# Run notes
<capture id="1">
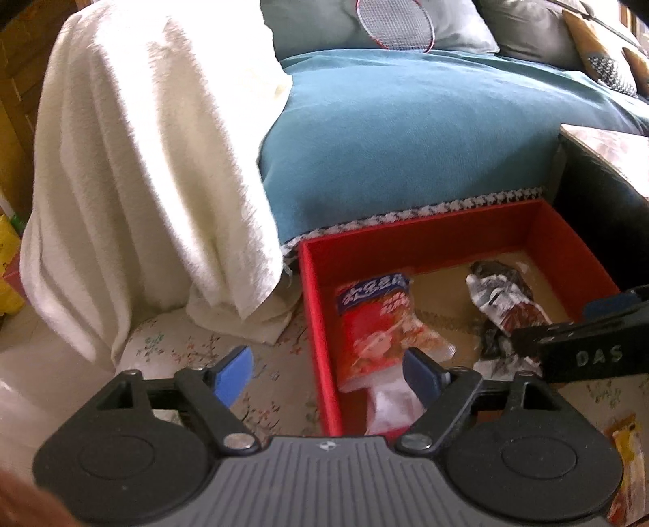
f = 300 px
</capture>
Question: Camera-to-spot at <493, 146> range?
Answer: 9.9 inches.

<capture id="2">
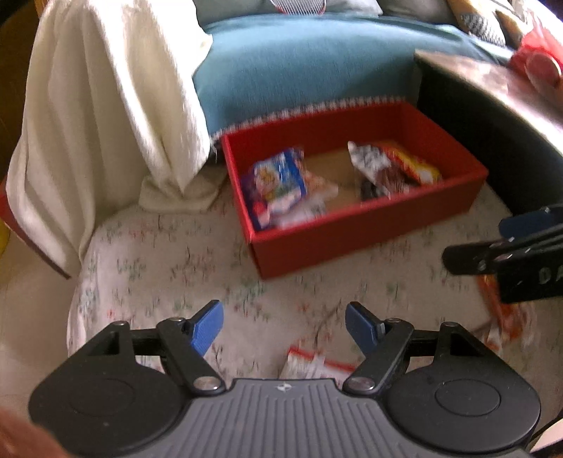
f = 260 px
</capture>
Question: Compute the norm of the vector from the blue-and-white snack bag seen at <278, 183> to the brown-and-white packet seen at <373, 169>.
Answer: 4.7 inches.

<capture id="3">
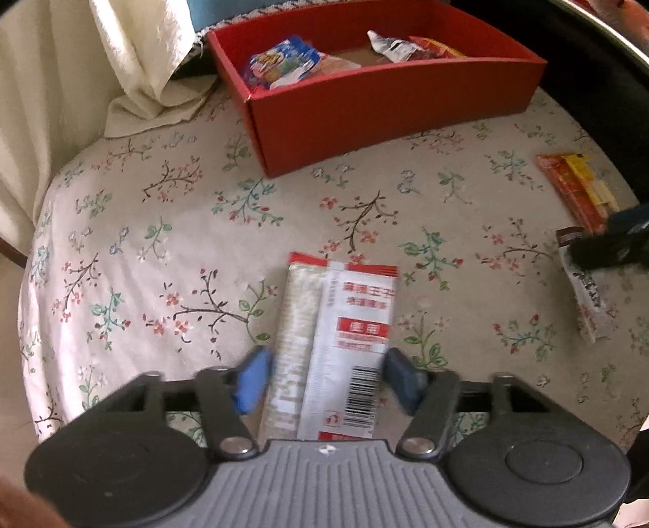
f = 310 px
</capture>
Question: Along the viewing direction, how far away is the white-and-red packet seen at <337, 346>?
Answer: 5.7 inches.

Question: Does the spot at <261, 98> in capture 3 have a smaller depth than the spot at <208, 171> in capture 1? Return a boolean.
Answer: True

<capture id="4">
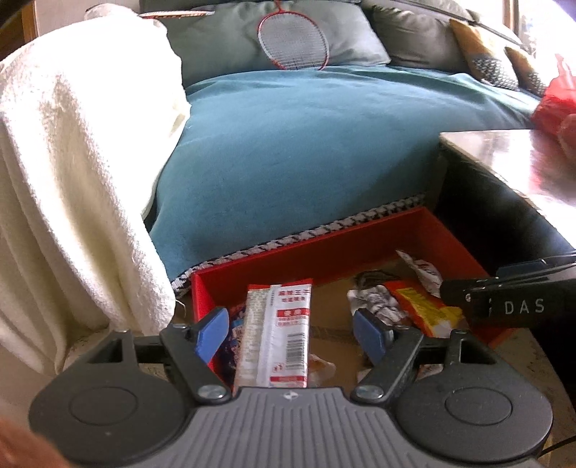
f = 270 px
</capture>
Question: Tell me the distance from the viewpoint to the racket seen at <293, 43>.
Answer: 22.8 inches.

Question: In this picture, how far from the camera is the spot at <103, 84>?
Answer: 6.0 inches.

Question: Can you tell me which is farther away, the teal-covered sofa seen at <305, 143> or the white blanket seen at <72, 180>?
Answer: The teal-covered sofa.

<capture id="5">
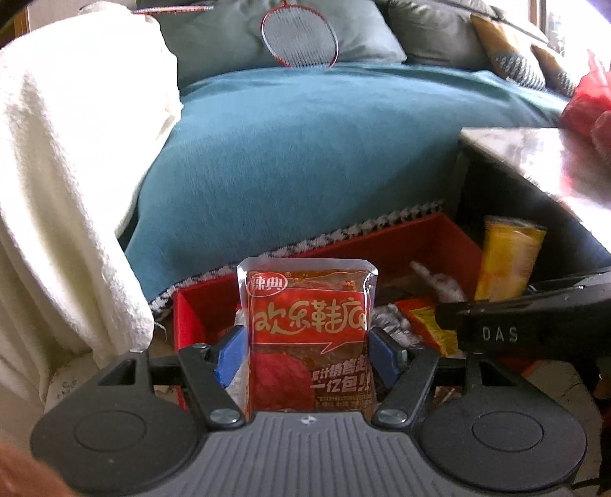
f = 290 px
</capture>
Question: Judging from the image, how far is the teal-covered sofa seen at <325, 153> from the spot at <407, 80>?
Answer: 14.8 inches.

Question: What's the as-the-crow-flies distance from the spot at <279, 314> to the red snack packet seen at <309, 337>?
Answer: 0.8 inches.

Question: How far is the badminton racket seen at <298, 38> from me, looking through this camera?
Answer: 21.8 inches.

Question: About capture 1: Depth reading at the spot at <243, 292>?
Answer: 9.5 inches.

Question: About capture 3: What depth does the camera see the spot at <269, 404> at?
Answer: 5.3 inches.

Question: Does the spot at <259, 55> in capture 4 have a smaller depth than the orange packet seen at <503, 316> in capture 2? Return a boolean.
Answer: False

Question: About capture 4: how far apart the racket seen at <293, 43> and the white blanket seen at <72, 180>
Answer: 27.3 inches.

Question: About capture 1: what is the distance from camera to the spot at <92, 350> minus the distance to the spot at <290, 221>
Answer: 2.9 inches.

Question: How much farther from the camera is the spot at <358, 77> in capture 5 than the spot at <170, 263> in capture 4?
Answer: 9.2 inches.

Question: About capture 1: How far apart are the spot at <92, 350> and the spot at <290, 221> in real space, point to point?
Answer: 13.7 inches.

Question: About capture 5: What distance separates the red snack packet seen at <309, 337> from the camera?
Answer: 5.8 inches.

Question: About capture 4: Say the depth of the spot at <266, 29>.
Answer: 21.7 inches.

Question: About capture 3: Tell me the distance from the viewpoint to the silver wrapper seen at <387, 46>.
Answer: 9.7 inches.

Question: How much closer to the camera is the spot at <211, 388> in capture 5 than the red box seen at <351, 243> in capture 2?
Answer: 7.0 inches.

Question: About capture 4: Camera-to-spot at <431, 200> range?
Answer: 13.6 inches.

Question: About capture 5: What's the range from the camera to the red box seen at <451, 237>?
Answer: 10.6 inches.

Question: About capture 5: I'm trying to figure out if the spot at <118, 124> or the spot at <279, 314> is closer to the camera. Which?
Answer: The spot at <279, 314>.

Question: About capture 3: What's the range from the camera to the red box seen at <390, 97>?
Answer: 7.3 inches.

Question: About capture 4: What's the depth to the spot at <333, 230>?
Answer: 11.3 inches.

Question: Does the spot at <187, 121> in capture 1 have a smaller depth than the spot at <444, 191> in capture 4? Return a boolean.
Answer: True

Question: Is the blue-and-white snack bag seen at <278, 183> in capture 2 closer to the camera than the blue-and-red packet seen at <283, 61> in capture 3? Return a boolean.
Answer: False

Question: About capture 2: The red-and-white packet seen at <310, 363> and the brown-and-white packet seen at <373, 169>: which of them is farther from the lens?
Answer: The brown-and-white packet.

